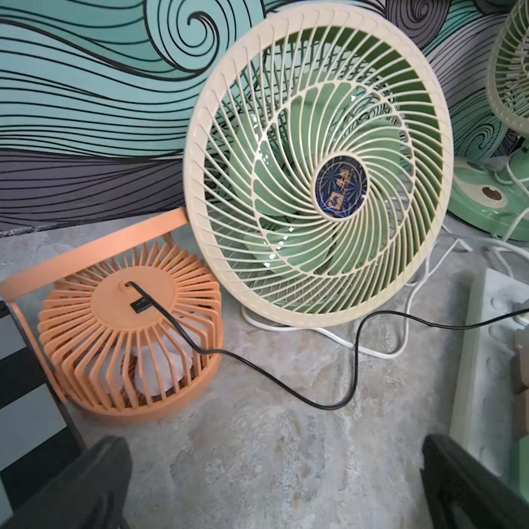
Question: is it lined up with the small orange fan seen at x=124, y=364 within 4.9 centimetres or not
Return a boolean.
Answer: False

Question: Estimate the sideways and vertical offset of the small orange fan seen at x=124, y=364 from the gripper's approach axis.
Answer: 9.5 centimetres left; 4.5 centimetres down

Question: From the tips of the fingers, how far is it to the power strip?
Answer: 20.7 centimetres

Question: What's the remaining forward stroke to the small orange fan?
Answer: 8.5 centimetres

